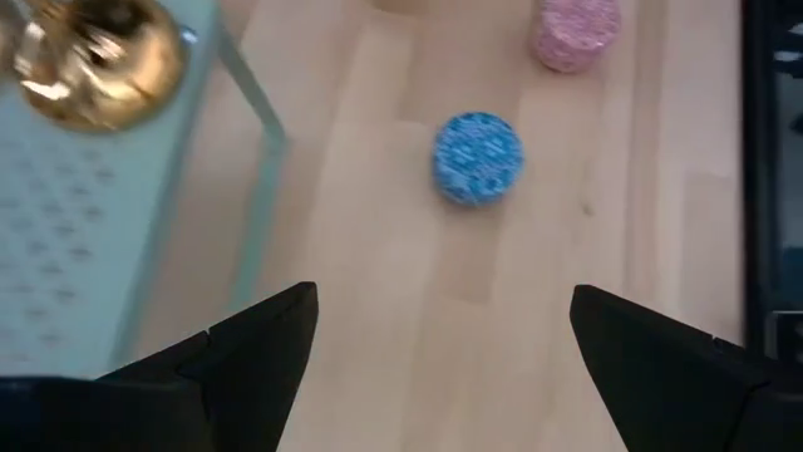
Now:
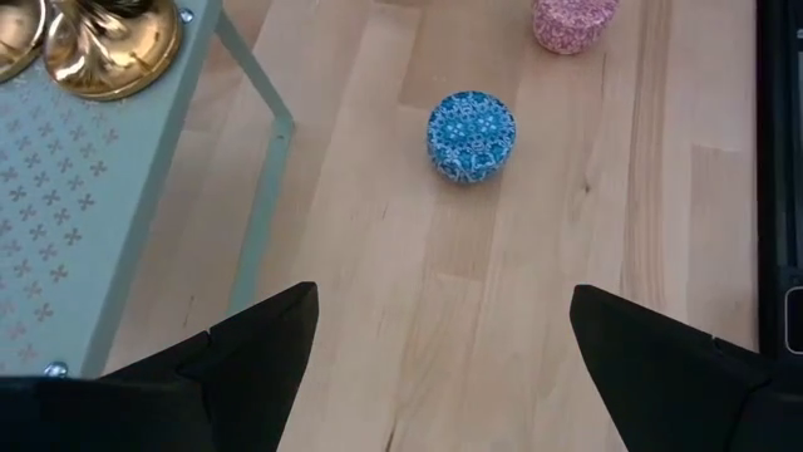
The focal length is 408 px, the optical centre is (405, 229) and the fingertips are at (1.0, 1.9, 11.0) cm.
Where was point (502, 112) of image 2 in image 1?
[509, 135]
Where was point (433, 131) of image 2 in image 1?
[440, 154]
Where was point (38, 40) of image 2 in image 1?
[9, 58]
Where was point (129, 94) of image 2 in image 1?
[127, 127]
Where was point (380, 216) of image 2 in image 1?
[383, 234]
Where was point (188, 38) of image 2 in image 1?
[193, 62]
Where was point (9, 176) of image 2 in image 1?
out of view
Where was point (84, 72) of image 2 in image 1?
[70, 103]
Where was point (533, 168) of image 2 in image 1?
[537, 191]
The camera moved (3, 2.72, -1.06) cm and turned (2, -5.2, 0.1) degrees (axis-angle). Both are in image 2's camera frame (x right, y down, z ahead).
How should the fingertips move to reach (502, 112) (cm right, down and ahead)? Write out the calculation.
Same point in image 1: (509, 135)
Lens distortion: small
With the camera's turn undone = (509, 135) rotated by (-2, 5.2, -0.1) degrees = (548, 147)
Parallax in x = 548 − 502 = 46 px
Pixels from centre = 548 − 405 = 143 px
Depth = (focal length × move right − pixels from centre × move ahead) / parallax = (408 × 3 − 143 × (-1.06)) / 46 = (1224 − (-151.58)) / 46 = 1375.58 / 46 = 29.9 cm
Right of the camera = (x − centre x) × depth / focal length = (502 − 405) × 29.9 / 408 = 7.1 cm
Down from the camera = (y − centre y) × depth / focal length = (112 − 229) × 29.9 / 408 = -8.6 cm
Offset = (right, down, depth) − fingertips = (7.1, -8.6, 29.9) − (1.0, 1.9, 11.0) = (6.1, -10.5, 18.9) cm
Between the fingers? no
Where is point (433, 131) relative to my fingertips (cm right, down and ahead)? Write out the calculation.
Same point in image 1: (440, 154)
Lens distortion: small
With the camera's turn undone = (440, 154) rotated by (-2, 5.2, -0.1) degrees = (477, 168)
Parallax in x = 477 − 433 = 44 px
Pixels from centre = 477 − 405 = 72 px
Depth = (focal length × move right − pixels from centre × move ahead) / parallax = (408 × 3 − 72 × (-1.06)) / 44 = (1224 − (-76.32)) / 44 = 1300.32 / 44 = 29.6 cm
Right of the camera = (x − centre x) × depth / focal length = (433 − 405) × 29.6 / 408 = 2.0 cm
Down from the camera = (y − centre y) × depth / focal length = (131 − 229) × 29.6 / 408 = -7.1 cm
Offset = (right, down, depth) − fingertips = (2.0, -7.1, 29.6) − (1.0, 1.9, 11.0) = (1.0, -9.0, 18.6) cm
Between the fingers? no
